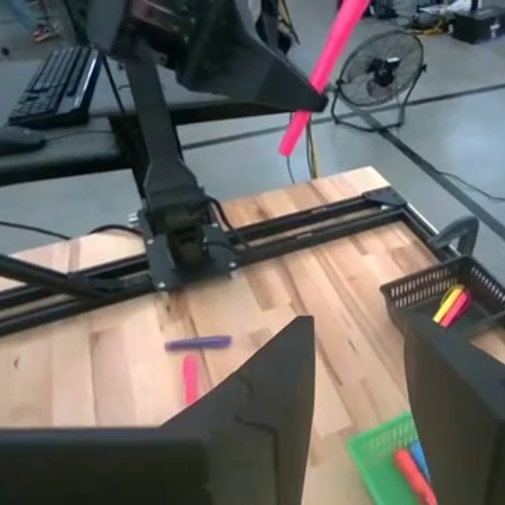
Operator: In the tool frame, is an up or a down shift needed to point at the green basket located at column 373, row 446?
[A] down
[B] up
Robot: A
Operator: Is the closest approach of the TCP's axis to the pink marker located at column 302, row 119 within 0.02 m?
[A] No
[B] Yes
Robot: A
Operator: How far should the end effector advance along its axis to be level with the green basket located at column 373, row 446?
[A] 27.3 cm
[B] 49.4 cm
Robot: A
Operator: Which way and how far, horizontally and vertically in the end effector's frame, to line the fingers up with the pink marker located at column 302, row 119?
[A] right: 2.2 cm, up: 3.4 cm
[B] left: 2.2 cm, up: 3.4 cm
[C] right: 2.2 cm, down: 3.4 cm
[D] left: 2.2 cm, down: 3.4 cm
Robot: B
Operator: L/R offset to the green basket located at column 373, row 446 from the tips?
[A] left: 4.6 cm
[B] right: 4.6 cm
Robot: B
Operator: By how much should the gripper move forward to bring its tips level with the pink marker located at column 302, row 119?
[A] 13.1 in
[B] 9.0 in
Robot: B
